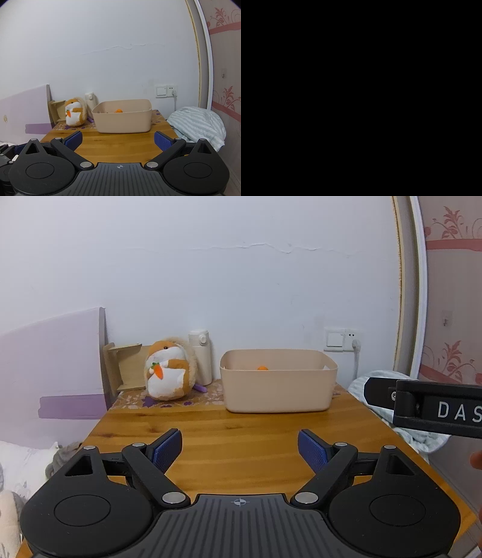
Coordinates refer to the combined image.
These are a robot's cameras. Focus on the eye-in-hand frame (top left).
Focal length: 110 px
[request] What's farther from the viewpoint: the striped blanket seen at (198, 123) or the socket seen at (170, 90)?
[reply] Farther: the socket
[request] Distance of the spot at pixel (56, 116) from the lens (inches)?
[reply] Its depth is about 30.3 in.
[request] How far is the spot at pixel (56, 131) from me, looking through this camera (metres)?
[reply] 0.622 m from the camera.
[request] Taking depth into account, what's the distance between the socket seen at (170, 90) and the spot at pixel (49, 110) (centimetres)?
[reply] The distance is about 89.9 cm.
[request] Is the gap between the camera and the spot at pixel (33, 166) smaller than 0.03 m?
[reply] No.
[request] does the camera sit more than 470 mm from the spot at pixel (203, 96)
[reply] Yes.
